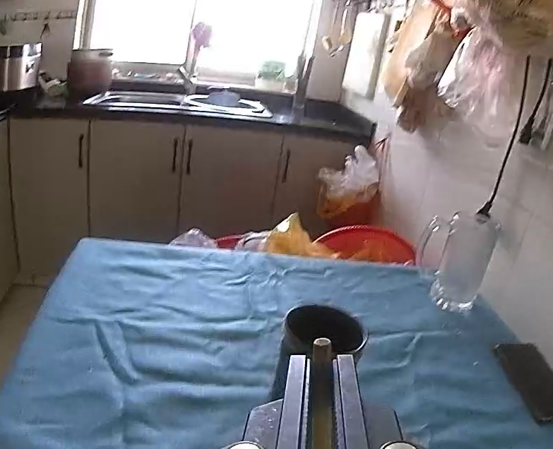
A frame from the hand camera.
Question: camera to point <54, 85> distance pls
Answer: 1.763 metres

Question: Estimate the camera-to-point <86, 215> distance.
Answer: 1.639 metres

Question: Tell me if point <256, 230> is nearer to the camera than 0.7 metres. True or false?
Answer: False

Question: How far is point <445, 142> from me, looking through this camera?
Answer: 1.111 metres

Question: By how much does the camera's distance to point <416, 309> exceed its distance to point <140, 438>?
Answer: 0.297 metres

